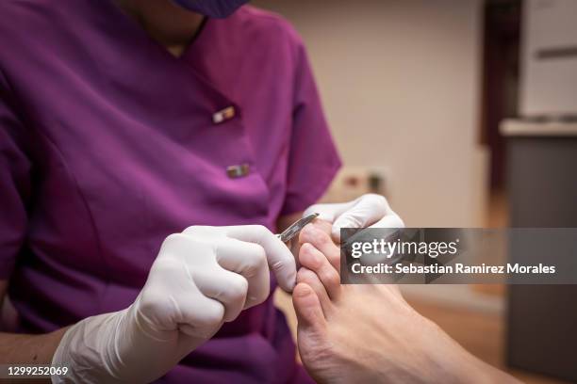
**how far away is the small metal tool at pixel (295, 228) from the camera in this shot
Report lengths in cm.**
54.2cm

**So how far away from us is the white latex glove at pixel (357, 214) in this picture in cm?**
55.7cm

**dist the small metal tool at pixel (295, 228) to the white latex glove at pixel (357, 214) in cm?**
4.8cm

